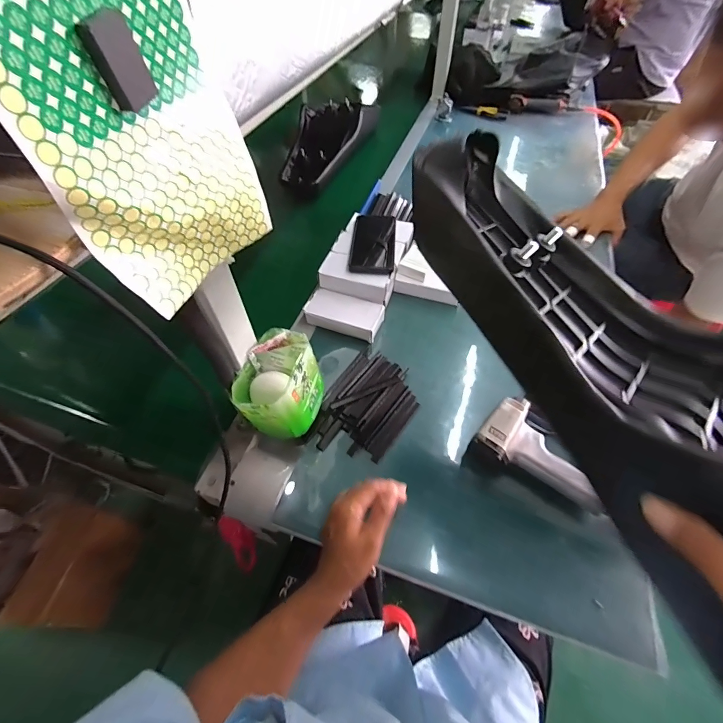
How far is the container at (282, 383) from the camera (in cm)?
44.3
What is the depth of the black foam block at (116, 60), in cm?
19.7
